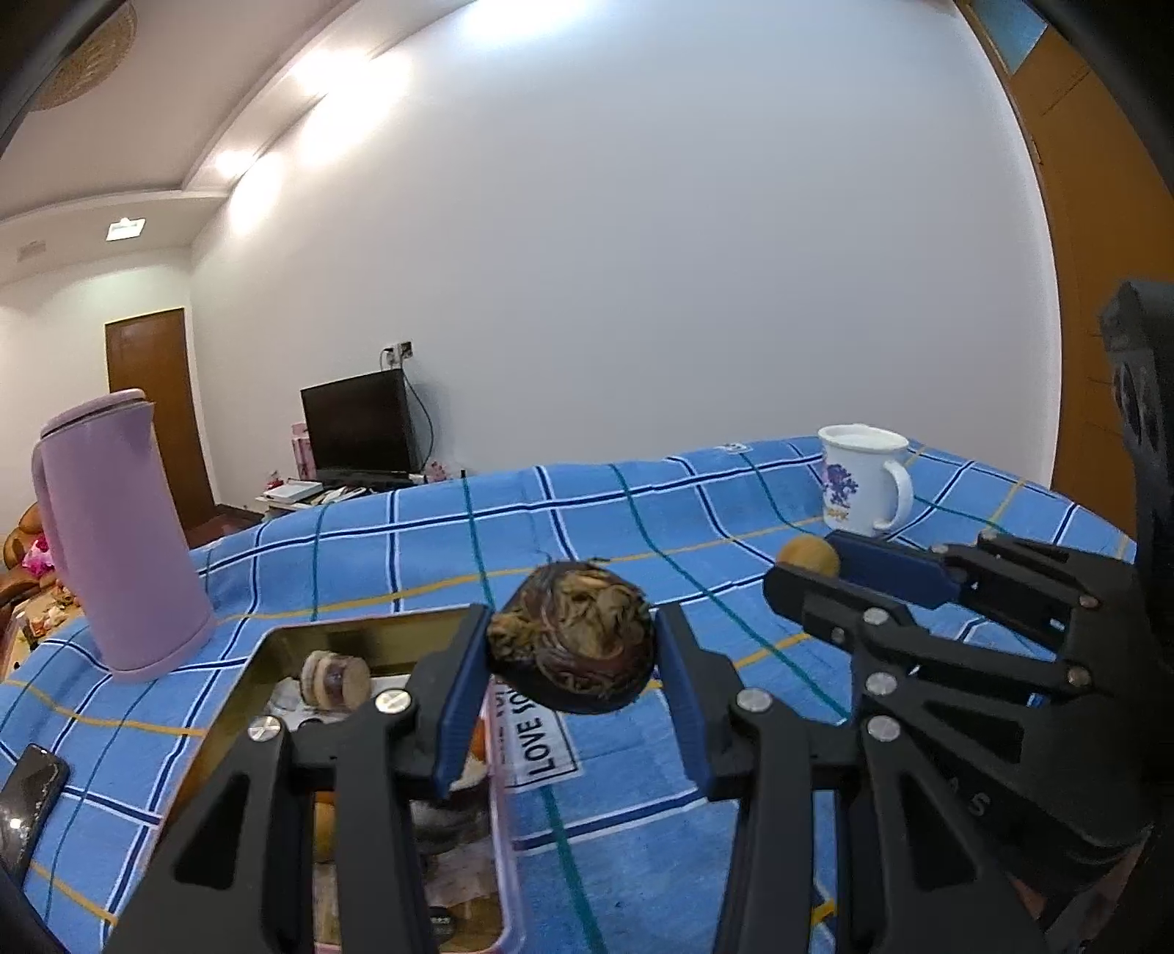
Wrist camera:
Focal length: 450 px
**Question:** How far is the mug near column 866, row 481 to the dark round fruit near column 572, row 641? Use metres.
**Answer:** Around 0.383 metres.

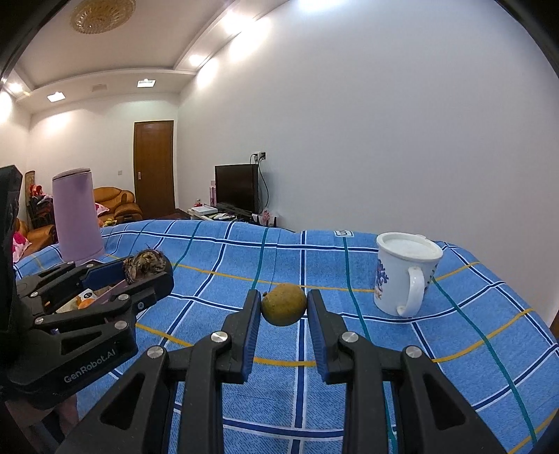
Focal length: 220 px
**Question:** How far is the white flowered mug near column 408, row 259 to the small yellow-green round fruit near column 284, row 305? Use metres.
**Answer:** Around 0.188 metres.

